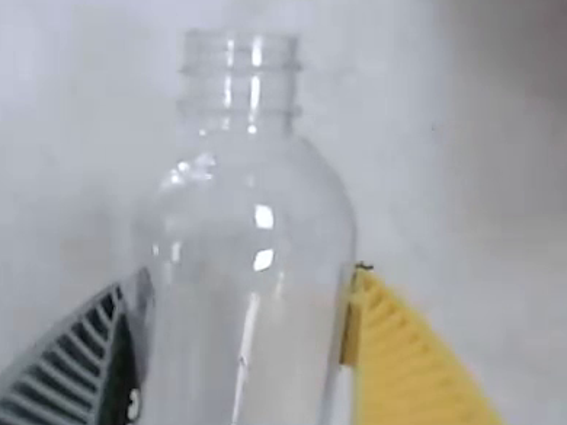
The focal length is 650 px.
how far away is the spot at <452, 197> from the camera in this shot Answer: Its depth is about 5.9 in.
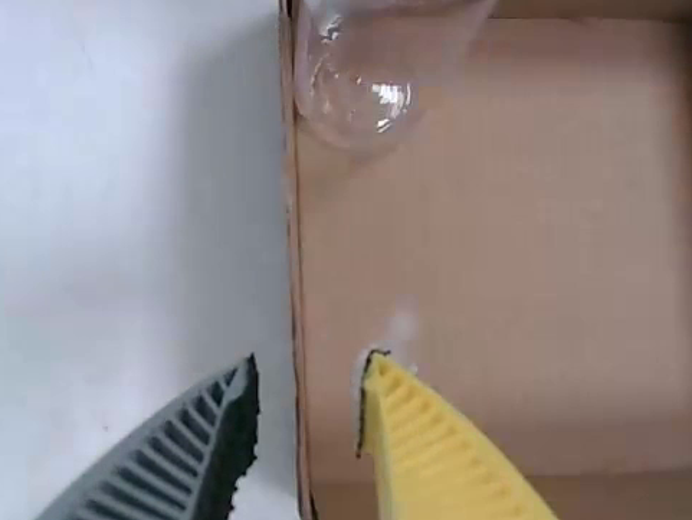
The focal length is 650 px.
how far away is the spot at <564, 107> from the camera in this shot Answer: Its depth is about 8.3 in.
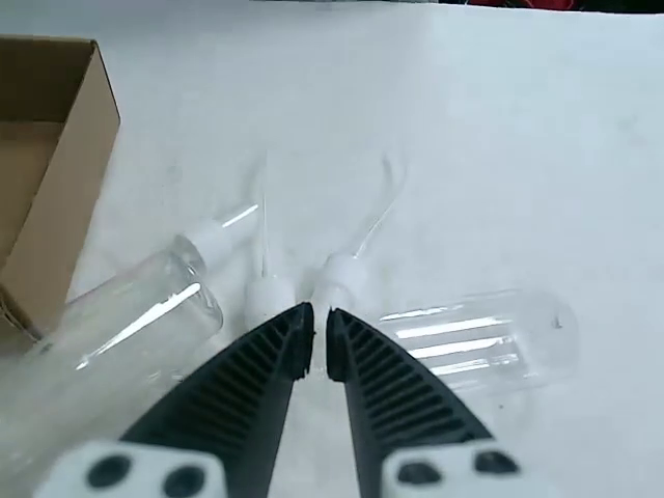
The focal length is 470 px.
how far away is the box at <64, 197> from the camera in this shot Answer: Its depth is about 8.2 in.
